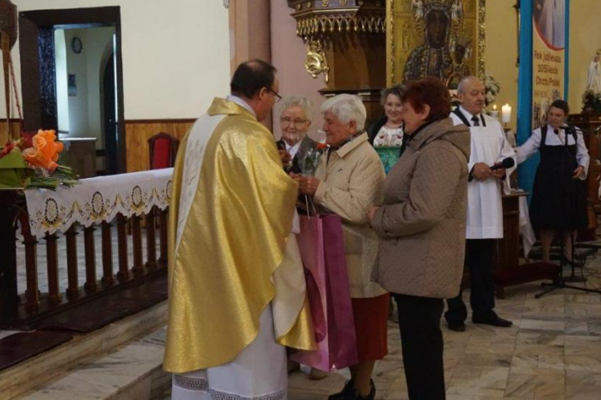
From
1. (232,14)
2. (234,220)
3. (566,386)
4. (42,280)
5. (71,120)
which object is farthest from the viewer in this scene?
(71,120)

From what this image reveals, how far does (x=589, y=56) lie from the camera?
11978mm

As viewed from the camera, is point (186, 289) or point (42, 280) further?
point (42, 280)

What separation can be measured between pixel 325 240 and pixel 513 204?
11.7ft

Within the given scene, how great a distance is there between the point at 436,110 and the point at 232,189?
0.86 meters

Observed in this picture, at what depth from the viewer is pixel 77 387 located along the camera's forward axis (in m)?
3.81

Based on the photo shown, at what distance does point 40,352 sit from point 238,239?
1.25m

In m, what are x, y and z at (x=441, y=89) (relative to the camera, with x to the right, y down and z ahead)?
(0.55, -0.43, 3.20)

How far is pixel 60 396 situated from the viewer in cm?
370

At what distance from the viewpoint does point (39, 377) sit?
385 cm

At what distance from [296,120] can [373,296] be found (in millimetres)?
1302

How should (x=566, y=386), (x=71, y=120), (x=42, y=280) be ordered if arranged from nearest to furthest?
(x=566, y=386) → (x=42, y=280) → (x=71, y=120)

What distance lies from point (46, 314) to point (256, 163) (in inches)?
72.9

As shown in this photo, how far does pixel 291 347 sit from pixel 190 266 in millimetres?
555

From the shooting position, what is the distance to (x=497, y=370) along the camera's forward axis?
4.48 meters

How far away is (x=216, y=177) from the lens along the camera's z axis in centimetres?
324

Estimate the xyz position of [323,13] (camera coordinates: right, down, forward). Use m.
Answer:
(0.21, -1.70, 7.45)

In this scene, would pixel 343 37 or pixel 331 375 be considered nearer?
pixel 331 375

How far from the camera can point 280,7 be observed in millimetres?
8668

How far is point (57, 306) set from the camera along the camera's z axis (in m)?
4.56

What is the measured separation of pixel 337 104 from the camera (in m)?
3.63

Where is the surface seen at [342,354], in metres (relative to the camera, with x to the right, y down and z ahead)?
(0.18, 0.68, 3.60)

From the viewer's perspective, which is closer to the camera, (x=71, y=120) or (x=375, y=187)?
(x=375, y=187)
